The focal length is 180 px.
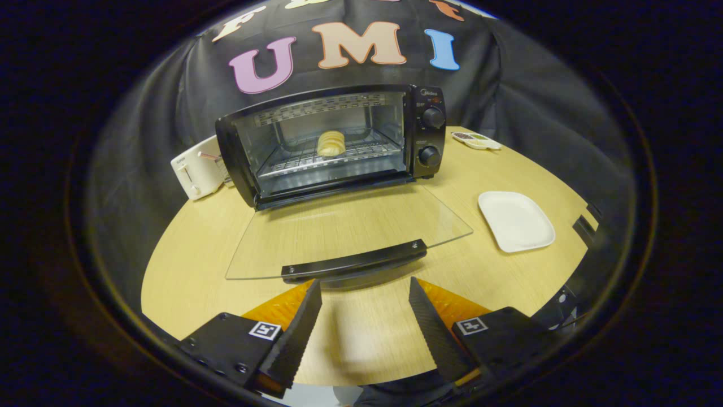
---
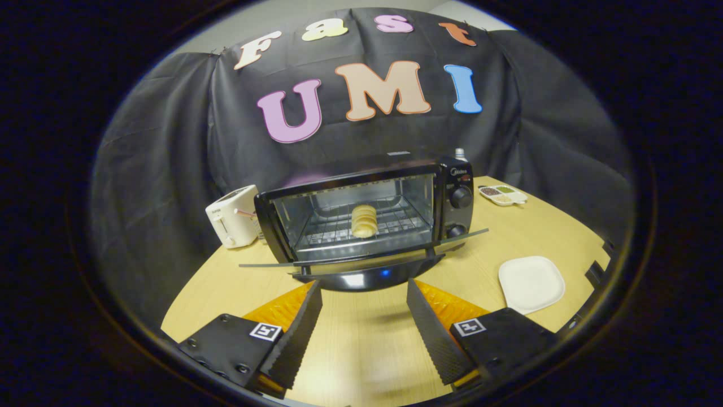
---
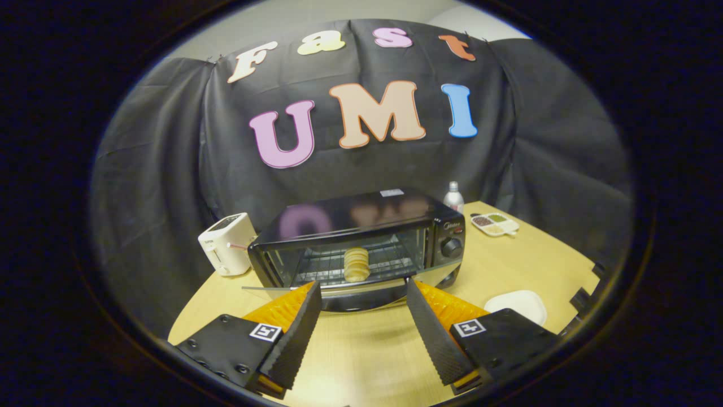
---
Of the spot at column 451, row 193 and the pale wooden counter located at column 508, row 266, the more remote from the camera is the spot at column 451, row 193.
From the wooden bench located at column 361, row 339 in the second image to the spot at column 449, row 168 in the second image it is 12.1 inches.
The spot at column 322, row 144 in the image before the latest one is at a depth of 27.1 inches.
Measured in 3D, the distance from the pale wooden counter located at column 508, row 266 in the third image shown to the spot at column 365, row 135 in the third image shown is 26.9 inches.
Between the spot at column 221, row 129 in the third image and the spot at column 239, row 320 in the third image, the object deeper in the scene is the spot at column 221, row 129 in the third image.
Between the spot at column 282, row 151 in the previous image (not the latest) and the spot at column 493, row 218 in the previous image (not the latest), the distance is 32.2 inches.
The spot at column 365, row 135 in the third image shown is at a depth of 26.1 inches.
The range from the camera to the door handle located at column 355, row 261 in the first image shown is 6.8 inches.
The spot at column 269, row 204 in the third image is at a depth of 29.3 inches.
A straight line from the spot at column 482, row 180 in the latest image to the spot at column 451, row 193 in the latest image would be 17.1 inches long.
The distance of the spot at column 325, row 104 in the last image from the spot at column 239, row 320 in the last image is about 30.2 inches.
